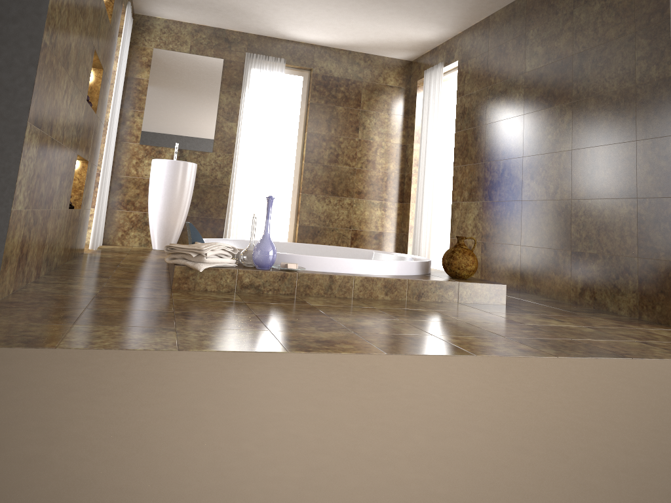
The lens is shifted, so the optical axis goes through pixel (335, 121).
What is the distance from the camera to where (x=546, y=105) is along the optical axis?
175 inches

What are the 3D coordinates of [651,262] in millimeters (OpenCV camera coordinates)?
(1848, 826, 3316)

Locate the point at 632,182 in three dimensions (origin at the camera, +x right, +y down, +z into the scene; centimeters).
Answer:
(185, 38, 353)

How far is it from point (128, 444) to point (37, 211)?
203 cm

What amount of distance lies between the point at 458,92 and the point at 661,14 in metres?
2.52

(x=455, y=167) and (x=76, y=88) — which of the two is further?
(x=455, y=167)

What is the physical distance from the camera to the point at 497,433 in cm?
121

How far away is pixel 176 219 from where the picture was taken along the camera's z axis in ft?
18.7

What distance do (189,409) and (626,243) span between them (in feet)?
10.3

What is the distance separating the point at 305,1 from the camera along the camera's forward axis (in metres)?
5.50

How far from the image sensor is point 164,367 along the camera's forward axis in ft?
4.92

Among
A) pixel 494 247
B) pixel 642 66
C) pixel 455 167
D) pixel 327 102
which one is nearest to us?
pixel 642 66

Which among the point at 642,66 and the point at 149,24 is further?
the point at 149,24

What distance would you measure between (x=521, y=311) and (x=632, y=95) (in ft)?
5.09

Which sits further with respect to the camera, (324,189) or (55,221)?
(324,189)

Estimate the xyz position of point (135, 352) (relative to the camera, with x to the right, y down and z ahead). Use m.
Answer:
(-0.57, 0.66, 1.63)

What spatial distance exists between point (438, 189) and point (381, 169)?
2.31ft

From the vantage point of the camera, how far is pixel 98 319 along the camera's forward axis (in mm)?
2037

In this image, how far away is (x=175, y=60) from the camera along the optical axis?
629cm

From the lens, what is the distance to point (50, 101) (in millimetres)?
2667

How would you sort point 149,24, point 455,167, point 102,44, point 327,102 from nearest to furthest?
point 102,44 < point 455,167 < point 149,24 < point 327,102

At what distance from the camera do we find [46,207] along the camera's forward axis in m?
2.91

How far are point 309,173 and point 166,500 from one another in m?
5.74
